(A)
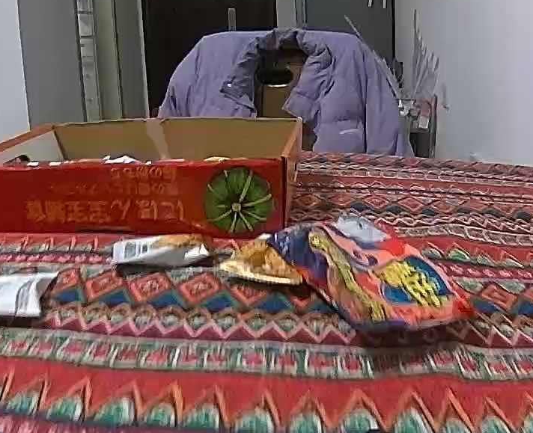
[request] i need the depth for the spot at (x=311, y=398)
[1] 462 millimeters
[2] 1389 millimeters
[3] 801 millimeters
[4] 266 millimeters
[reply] 4
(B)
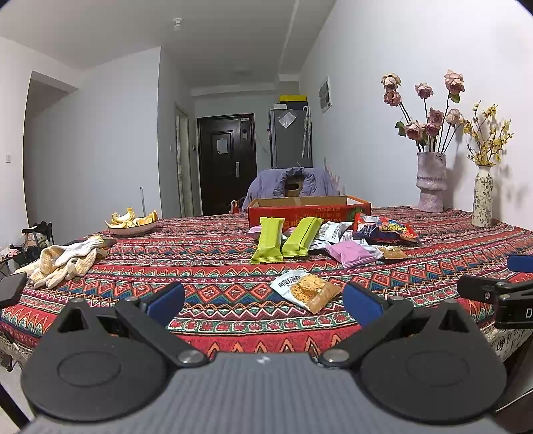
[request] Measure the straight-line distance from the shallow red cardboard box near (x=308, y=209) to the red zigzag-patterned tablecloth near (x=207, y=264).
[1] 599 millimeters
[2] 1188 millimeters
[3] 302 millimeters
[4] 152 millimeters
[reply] 3
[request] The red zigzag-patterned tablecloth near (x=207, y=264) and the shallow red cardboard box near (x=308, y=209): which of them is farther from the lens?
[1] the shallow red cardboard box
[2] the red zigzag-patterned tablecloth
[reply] 1
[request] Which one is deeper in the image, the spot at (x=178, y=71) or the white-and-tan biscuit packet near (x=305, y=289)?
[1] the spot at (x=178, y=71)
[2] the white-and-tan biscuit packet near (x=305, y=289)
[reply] 1
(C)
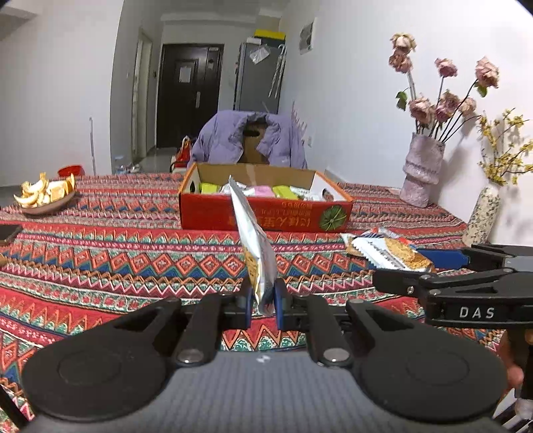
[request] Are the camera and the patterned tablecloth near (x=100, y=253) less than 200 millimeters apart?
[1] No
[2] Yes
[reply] 1
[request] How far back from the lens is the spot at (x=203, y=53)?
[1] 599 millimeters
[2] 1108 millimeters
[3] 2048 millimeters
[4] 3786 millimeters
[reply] 4
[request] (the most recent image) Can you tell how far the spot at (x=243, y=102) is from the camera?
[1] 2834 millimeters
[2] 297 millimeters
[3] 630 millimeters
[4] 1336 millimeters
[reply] 1
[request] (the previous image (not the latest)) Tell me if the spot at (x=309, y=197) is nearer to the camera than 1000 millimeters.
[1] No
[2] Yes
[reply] 2
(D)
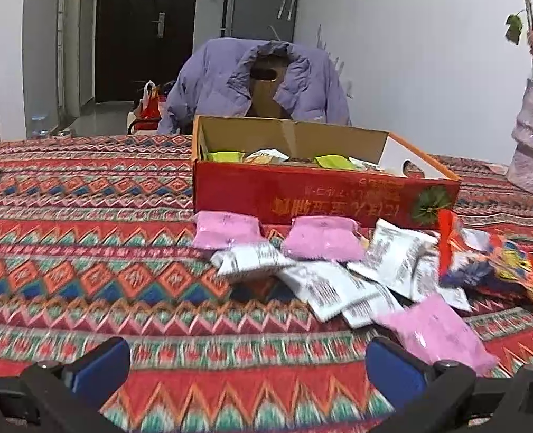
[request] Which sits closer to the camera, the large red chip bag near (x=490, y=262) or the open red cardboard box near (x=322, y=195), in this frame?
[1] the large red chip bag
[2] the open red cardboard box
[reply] 1
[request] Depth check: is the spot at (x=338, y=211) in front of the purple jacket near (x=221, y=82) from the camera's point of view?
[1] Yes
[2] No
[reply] 1
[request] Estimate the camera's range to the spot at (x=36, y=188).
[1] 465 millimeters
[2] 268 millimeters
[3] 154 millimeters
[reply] 1
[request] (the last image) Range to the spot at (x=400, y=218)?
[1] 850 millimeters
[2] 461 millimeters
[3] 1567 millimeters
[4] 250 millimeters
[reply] 2
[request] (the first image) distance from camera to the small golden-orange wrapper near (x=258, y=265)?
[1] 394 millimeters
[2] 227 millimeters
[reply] 1
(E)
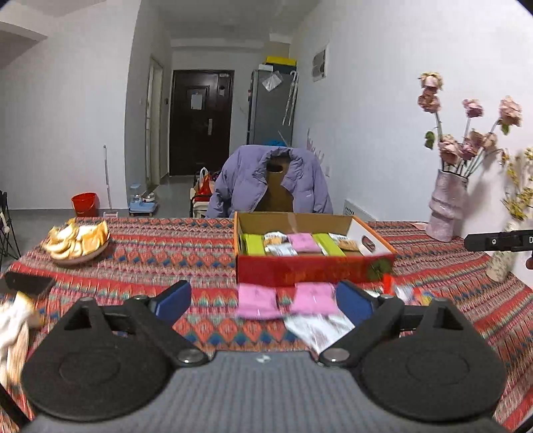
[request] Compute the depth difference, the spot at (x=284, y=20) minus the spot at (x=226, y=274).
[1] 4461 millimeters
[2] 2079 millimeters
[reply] 2
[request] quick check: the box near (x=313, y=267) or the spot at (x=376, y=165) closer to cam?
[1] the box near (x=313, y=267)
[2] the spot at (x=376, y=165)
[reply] 1
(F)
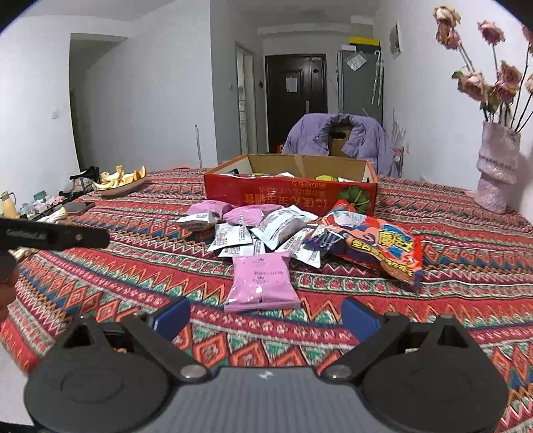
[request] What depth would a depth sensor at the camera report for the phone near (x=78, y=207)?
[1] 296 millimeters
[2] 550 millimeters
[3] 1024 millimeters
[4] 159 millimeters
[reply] 2
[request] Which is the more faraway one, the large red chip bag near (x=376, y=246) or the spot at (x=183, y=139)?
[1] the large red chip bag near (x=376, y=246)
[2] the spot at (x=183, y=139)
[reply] 2
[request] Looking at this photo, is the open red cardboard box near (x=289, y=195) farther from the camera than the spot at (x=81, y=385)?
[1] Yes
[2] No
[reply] 1
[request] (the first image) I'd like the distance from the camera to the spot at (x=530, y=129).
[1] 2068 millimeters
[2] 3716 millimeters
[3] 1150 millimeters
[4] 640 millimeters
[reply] 3
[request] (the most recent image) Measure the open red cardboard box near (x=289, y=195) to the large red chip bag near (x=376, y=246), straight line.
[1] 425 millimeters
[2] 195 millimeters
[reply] 2
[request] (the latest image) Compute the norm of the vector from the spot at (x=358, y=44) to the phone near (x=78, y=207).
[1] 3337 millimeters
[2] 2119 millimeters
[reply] 1
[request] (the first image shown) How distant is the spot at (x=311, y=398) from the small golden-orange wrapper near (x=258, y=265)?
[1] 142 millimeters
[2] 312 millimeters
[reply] 1
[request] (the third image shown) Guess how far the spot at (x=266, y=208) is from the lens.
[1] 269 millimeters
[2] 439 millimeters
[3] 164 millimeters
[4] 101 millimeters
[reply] 2
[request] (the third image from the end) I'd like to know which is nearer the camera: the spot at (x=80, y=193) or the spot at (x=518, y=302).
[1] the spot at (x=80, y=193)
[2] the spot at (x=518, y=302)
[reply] 2
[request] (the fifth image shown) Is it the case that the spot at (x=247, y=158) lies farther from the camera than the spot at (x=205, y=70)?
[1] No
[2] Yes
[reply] 1
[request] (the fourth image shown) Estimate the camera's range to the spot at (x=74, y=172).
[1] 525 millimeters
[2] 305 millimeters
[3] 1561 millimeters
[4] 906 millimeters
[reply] 1
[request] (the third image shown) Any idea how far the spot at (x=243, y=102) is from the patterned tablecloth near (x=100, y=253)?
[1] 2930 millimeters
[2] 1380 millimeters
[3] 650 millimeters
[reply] 1
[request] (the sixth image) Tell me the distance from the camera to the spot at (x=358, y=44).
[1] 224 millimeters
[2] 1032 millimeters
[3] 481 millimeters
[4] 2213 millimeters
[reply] 4
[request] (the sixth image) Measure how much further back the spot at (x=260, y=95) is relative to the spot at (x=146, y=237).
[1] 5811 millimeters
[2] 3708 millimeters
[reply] 2
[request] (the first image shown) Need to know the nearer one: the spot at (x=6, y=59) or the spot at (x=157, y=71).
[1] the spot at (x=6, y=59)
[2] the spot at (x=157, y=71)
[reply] 1
